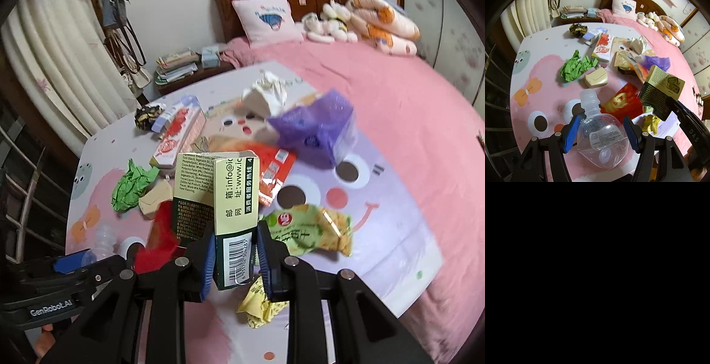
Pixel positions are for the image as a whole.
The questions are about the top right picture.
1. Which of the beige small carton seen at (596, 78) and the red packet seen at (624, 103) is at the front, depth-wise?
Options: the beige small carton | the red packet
the red packet
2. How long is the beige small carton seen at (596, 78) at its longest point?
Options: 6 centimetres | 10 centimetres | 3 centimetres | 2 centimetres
6 centimetres
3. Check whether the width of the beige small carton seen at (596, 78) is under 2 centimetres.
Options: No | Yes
No
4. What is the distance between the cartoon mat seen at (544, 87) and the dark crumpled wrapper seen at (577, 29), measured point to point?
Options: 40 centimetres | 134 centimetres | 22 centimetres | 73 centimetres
22 centimetres
